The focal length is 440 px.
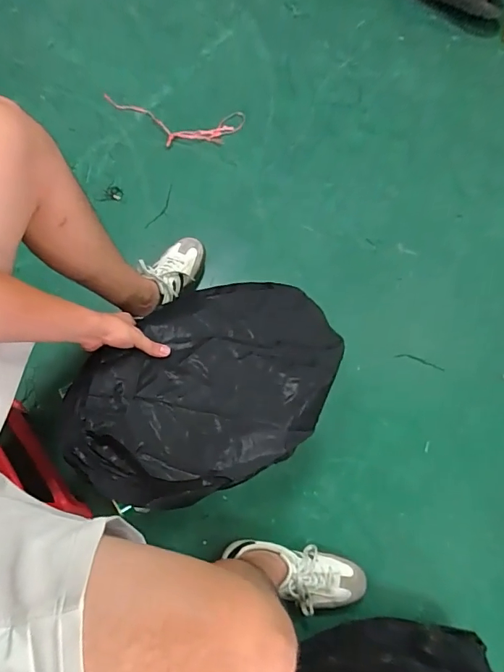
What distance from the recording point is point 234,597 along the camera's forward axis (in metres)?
0.34

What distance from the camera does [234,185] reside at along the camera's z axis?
1.14 m

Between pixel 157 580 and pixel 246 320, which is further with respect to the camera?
pixel 246 320

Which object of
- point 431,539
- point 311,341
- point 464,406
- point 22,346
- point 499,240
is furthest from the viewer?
point 499,240

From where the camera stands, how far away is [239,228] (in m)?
1.10

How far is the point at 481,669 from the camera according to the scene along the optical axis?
64.3cm

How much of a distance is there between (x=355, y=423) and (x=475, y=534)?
12.04 inches

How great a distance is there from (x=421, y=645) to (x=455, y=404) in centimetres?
49.3

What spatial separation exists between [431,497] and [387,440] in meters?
0.14

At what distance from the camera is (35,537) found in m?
0.39

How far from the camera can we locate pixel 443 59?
4.335 ft

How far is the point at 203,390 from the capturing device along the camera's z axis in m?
0.67

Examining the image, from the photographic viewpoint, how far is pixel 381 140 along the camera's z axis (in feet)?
4.00

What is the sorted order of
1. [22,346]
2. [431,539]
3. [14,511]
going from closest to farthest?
[14,511]
[22,346]
[431,539]

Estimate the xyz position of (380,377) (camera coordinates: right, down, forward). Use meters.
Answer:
(0.261, 0.104, 1.006)

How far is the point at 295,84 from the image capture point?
126.3 centimetres

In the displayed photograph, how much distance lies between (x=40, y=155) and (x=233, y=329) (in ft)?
1.19

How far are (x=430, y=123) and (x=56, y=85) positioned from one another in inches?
37.82

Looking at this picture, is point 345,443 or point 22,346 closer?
point 22,346

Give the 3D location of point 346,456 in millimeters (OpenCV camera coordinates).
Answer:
(182, 262, 927)

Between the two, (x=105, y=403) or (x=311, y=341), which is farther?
(x=311, y=341)

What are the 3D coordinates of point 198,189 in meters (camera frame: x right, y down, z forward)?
(-0.148, -0.342, 1.115)

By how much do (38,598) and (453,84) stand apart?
144.1 cm
